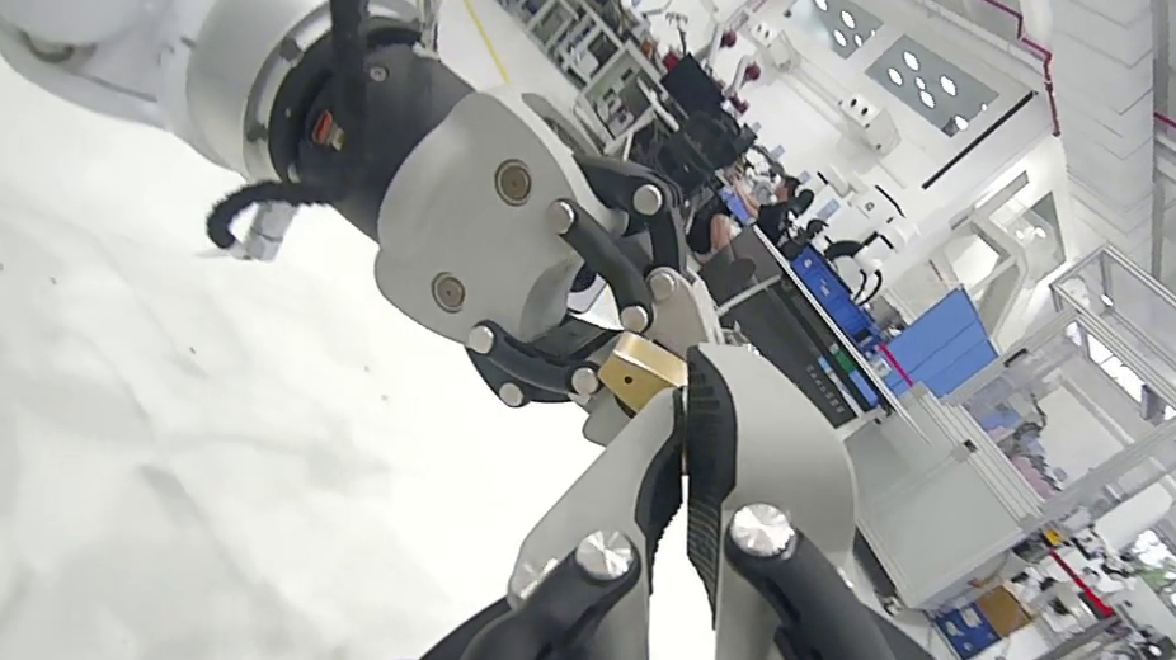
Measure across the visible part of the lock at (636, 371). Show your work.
Physical size: about 1.9 cm
Edge pixels: (611, 393), (664, 349)
Size in pixels = sqrt((664 - 611)^2 + (393 - 349)^2) = 69 px
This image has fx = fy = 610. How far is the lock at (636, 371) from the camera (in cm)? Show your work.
Distance = focal length * physical size / size in pixels = 610 * 1.9 / 69 = 16.8 cm
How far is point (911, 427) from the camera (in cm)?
334.9
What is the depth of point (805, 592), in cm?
7.8
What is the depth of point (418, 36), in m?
0.172
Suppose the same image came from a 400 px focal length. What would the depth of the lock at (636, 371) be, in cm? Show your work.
Distance = focal length * physical size / size in pixels = 400 * 1.9 / 69 = 11.0 cm
